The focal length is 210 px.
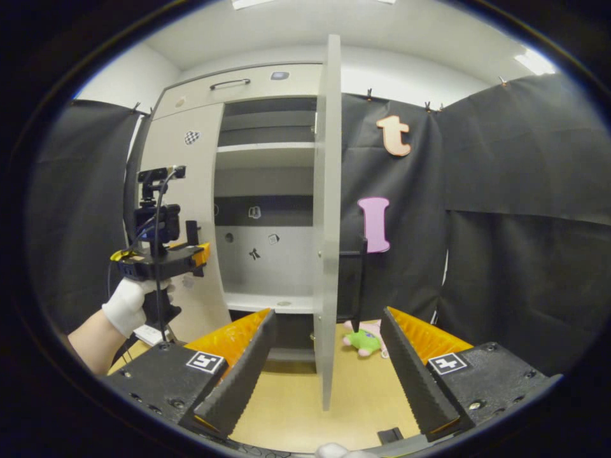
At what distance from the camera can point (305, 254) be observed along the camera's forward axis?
86.2 cm

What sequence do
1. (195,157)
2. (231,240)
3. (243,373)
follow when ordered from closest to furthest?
1. (243,373)
2. (195,157)
3. (231,240)

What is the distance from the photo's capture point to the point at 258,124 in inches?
26.06

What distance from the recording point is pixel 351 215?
111.7 cm

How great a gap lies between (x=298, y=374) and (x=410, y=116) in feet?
5.703

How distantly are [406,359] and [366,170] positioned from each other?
1.140 meters

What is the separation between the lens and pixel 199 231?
0.447 meters

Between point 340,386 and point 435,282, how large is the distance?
3.465 ft

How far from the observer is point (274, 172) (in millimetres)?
794

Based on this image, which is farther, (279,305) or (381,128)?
(381,128)

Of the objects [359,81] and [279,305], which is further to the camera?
[359,81]

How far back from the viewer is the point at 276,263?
2.856 feet

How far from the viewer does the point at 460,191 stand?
3.037 feet

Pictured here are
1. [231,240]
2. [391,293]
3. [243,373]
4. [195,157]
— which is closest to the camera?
[243,373]

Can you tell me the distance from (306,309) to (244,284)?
42.6cm

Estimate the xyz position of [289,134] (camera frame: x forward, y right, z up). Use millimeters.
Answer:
(708, -71, 412)

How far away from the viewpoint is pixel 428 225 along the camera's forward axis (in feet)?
3.688

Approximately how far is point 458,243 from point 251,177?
1.224 meters

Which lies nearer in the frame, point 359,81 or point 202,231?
point 202,231

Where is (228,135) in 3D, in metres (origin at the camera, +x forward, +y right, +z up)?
(0.709, -0.324, 0.427)

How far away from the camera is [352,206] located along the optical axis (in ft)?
3.632

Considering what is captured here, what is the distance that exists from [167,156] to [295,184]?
50.7 cm

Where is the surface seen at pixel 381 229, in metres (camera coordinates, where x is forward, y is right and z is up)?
(1.111, 0.435, -0.005)
